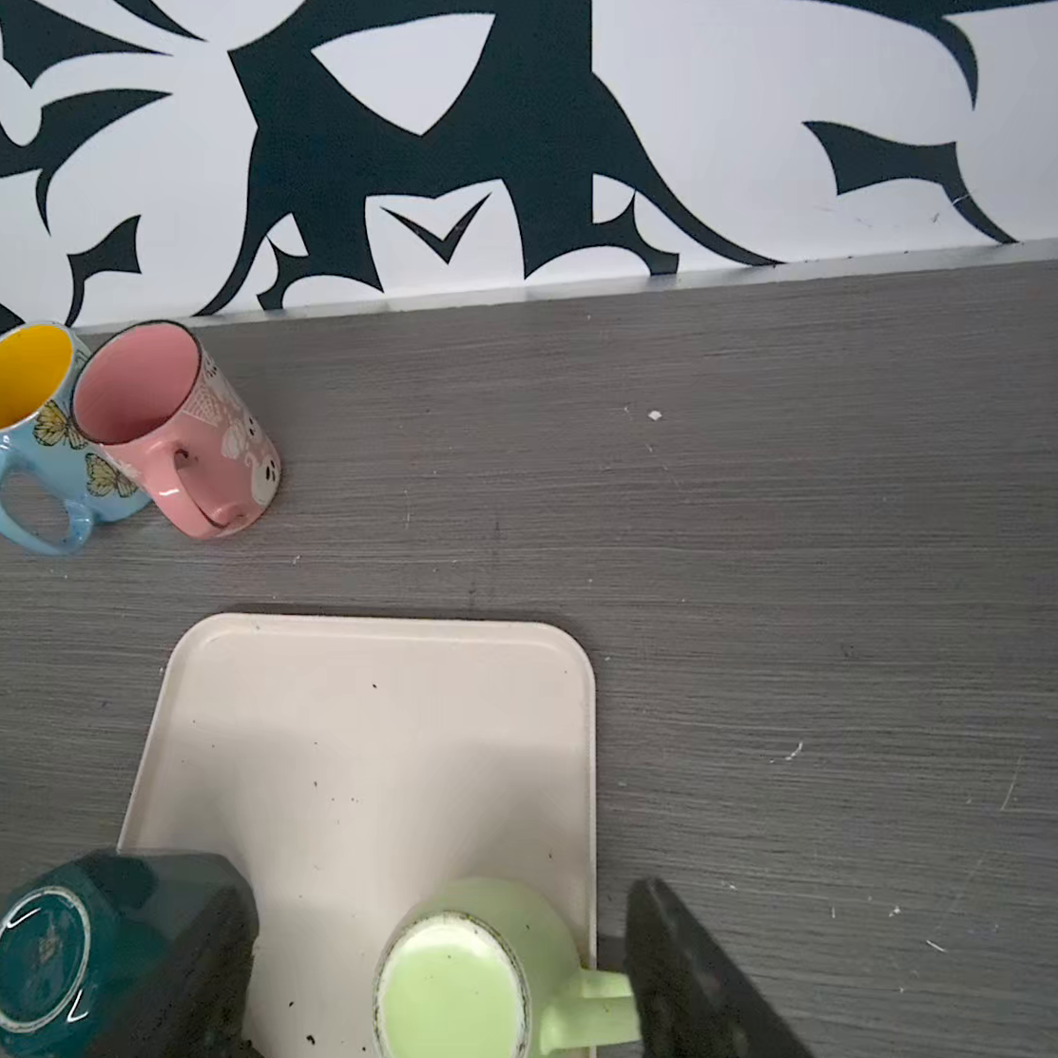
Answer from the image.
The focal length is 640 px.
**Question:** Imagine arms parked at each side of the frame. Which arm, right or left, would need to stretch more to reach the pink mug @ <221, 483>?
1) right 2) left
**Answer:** 1

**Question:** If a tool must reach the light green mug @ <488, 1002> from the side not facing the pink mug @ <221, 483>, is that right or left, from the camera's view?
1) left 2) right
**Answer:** 2

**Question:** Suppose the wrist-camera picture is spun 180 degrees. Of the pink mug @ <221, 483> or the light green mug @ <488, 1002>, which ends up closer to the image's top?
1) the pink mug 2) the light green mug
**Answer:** 2

